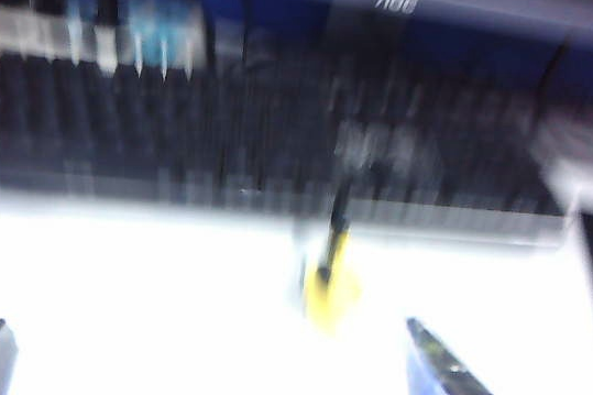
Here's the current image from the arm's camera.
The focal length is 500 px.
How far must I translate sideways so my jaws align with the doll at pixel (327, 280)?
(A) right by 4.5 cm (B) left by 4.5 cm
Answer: A
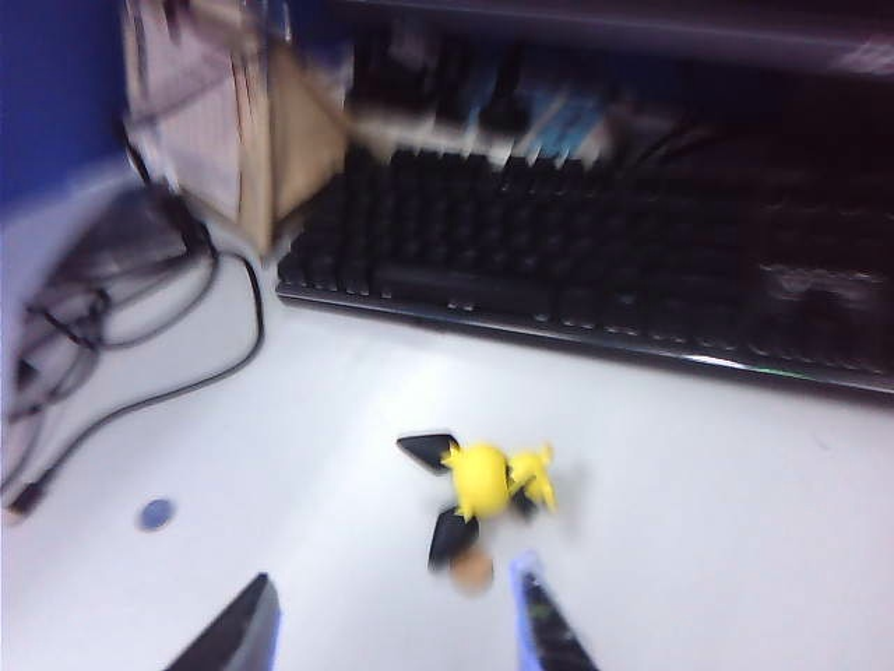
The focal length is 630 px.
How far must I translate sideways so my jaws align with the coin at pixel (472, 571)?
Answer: right by 1.4 cm
